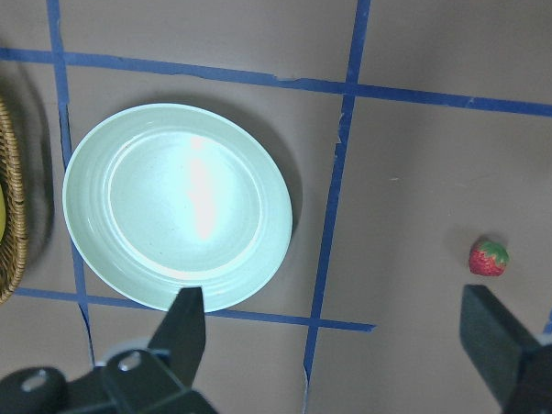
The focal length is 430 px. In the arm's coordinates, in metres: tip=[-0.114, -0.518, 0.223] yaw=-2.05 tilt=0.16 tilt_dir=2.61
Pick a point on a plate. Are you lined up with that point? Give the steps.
Plate: at (179, 204)
Where the gripper would land: (321, 145)
Error right in the picture ≈ -0.128 m
Error up in the picture ≈ -0.052 m
Picture right, in the arm's axes = (cos(yaw), sin(yaw)) = (cos(-2.05), sin(-2.05)) = (-0.461, -0.887)
Picture up, in the arm's axes = (-sin(yaw), cos(yaw)) = (0.887, -0.461)
Move = error right × picture right + error up × picture up = -0.128 × (-0.461, -0.887) + (-0.052) × (0.887, -0.461) = (0.013, 0.138) m
New position = tip + move = (-0.114, -0.518) + (0.013, 0.138) = (-0.101, -0.380) m
Distance to move = √(0.013² + 0.138²) = 0.139 m
Lined up (within 0.02 m)? 0.139 ≥ 0.02, so no
